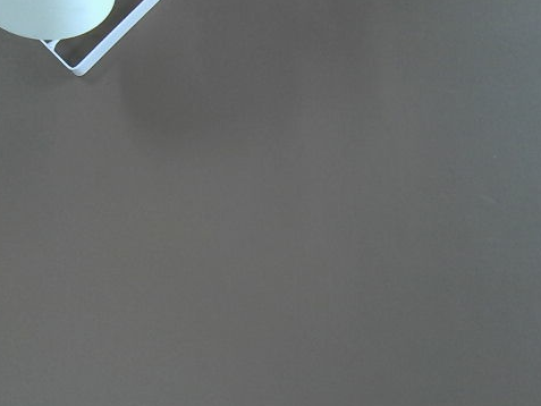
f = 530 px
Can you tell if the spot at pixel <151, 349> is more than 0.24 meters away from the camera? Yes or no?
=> yes
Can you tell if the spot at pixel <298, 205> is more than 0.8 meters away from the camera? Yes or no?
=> no
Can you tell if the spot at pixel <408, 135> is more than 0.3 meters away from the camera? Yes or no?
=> yes
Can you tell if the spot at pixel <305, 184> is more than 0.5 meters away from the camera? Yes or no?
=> no
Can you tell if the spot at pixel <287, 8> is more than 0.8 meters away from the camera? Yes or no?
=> no
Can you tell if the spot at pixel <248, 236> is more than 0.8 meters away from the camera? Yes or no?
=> no
